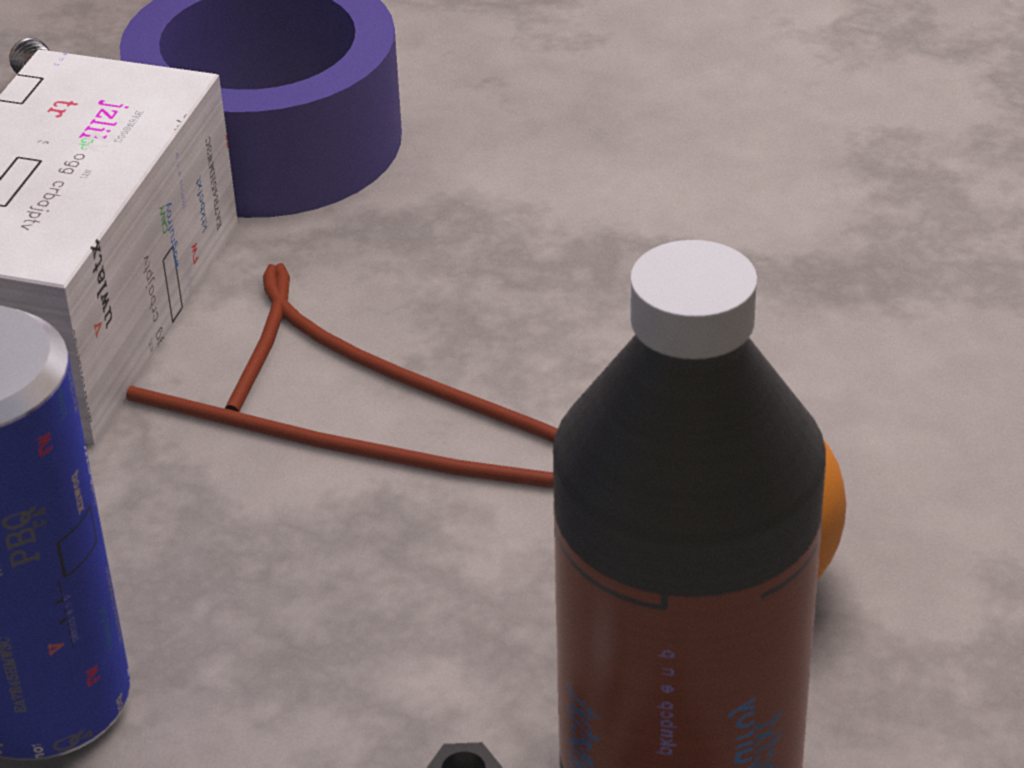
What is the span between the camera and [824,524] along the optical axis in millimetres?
689

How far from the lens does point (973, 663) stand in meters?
0.702

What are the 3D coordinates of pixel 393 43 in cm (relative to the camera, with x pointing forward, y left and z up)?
(89.6, 4.6, 13.1)

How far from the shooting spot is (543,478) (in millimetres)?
765

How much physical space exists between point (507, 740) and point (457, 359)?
17.9 cm

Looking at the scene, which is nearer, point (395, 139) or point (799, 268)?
point (799, 268)

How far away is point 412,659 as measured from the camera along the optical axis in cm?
71.0

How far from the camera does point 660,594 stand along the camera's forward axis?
576 mm

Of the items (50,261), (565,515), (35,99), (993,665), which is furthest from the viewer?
(35,99)

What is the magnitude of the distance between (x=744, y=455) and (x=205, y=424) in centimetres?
28.5

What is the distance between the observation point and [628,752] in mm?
618

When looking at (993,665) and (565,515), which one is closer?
(565,515)

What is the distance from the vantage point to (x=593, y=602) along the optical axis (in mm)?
592

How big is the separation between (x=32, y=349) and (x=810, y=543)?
0.210 m

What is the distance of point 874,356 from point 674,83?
0.190m

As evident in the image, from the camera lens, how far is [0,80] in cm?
97.2

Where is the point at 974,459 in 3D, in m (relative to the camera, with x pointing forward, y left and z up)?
(0.773, -0.154, -0.025)

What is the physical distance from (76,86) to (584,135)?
206 millimetres

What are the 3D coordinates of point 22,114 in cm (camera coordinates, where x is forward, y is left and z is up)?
(82.5, 17.4, 9.6)

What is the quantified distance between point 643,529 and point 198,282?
334 millimetres

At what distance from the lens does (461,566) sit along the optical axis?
740 millimetres

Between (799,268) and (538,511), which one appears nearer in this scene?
(538,511)

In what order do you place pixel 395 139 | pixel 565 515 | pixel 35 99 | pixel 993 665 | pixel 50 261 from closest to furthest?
pixel 565 515 < pixel 993 665 < pixel 50 261 < pixel 35 99 < pixel 395 139
